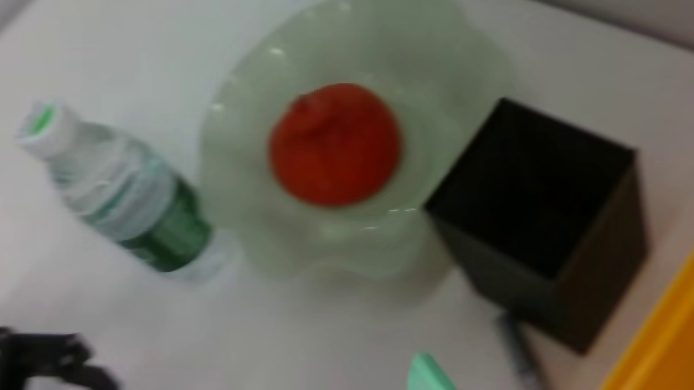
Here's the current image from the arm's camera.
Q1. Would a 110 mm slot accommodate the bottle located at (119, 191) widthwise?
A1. yep

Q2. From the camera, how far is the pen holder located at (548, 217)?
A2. roughly 445 mm

